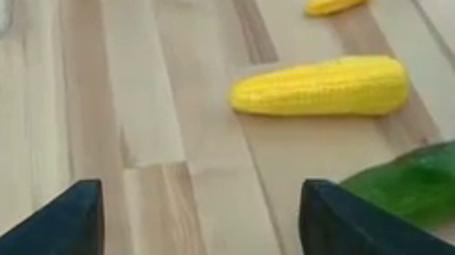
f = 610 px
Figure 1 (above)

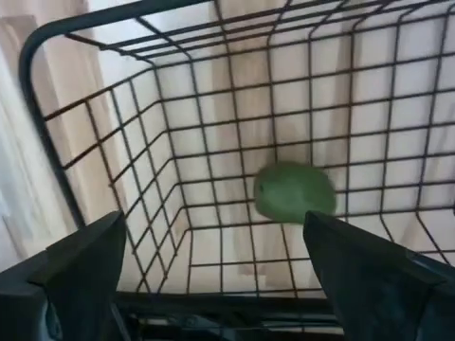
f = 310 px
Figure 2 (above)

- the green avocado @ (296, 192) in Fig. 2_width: 7 centimeters
